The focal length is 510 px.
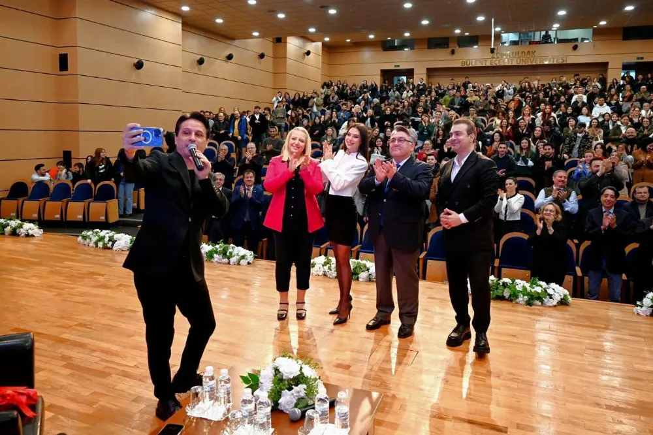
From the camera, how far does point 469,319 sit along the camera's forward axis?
323 cm

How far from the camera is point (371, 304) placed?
157 inches

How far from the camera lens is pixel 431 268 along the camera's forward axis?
4.77 m

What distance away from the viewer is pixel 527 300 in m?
3.99

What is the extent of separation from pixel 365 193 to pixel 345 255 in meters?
0.45

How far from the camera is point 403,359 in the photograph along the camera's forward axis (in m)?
2.95

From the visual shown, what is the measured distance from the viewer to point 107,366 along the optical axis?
2824mm

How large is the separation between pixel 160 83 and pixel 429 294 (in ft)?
28.9

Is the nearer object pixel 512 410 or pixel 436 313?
pixel 512 410

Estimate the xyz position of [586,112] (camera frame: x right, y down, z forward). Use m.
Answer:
(4.78, -1.94, 9.40)

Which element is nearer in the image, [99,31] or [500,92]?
[99,31]

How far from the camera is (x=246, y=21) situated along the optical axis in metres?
11.8

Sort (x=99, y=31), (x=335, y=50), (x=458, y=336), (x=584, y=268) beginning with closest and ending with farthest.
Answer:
(x=458, y=336), (x=584, y=268), (x=99, y=31), (x=335, y=50)

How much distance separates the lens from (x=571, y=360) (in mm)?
2980

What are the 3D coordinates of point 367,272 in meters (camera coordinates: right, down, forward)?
(0.37, 0.50, 4.59)

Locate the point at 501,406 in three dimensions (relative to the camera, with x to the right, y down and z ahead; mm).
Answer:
(833, 898, 2432)

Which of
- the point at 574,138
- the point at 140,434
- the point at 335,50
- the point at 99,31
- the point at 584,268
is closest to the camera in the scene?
the point at 140,434

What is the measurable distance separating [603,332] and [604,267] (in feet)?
4.02

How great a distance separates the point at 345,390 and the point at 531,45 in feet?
58.7

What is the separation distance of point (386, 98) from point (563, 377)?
12.9m

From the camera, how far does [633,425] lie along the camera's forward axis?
2283 mm

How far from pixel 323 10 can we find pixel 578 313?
8.89 m
